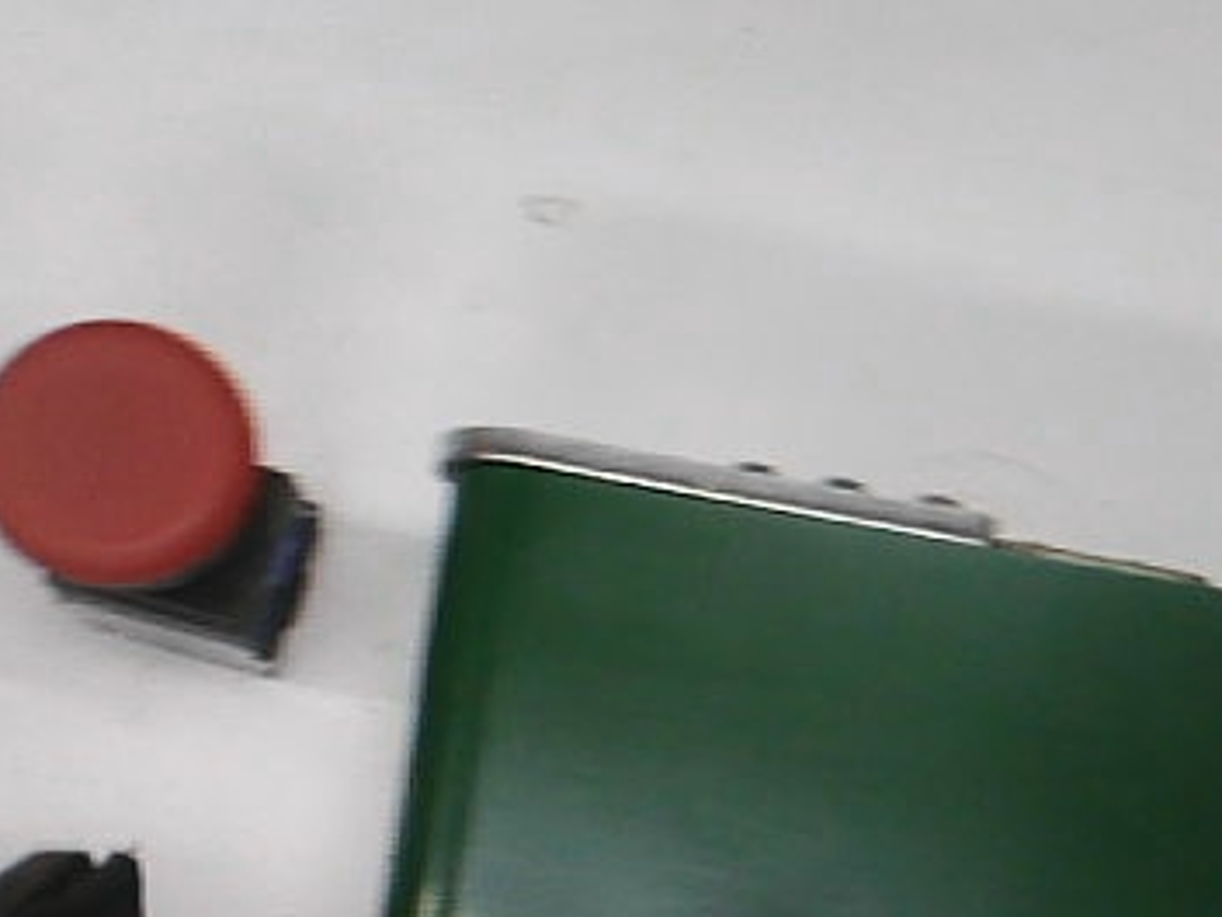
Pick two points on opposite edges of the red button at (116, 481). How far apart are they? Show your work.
Physical size ≈ 3.7 cm
Opposite edges: (116, 321), (116, 585)
Size in pixels = 585 - 321 = 264 px
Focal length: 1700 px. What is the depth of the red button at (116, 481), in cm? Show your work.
Distance from the camera = focal length * physical size / size in pixels = 1700 * 3.7 / 264 = 23.8 cm
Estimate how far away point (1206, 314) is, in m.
0.343
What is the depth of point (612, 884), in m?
0.233
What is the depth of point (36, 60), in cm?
32.7
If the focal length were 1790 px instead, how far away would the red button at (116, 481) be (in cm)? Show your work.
Distance from the camera = focal length * physical size / size in pixels = 1790 * 3.7 / 264 = 25.1 cm
